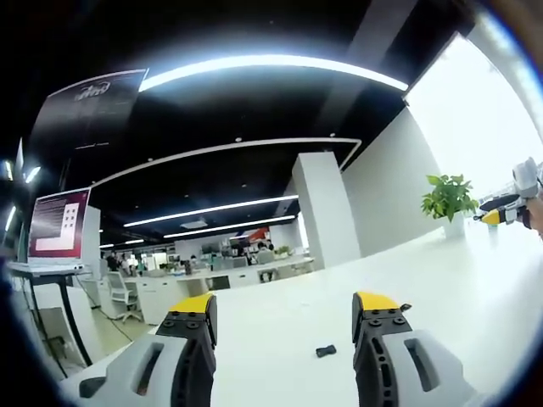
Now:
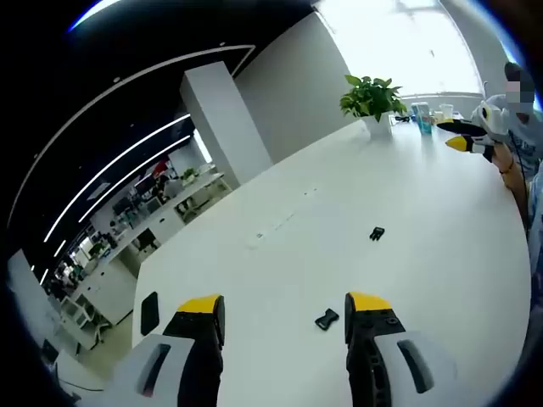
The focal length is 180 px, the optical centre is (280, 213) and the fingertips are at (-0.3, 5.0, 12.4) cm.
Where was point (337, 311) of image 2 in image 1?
[336, 347]
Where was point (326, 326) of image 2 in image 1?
[322, 355]
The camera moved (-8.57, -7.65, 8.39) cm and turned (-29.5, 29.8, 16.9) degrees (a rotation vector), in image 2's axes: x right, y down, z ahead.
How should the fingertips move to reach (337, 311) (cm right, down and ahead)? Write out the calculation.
Match in image 1: (336, 347)
Lens distortion: too large to triangulate
Depth by eye ≈ 20.8 cm
Right of the camera ≈ 7.7 cm
Down from the camera ≈ 13.3 cm
From the fingertips = (right, down, depth) − fingertips = (7.7, 13.3, 20.8) − (-0.3, 5.0, 12.4) = (8.0, 8.3, 8.4) cm
Between the fingers? no
